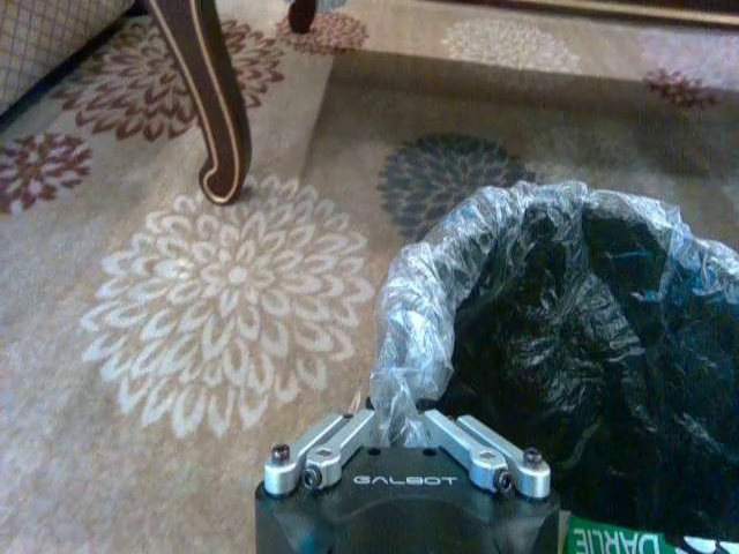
> Is the table at x=208, y=97 or is point x=688, y=113 the farther one from the camera?
point x=688, y=113
> which is nearer, point x=419, y=82 or point x=502, y=169
point x=502, y=169
> Depth-wise, point x=56, y=132 or point x=422, y=24: which comes first?
point x=56, y=132
> Can you estimate how far point x=296, y=347 is from point x=56, y=132? Answer in m. Digits only.
0.754
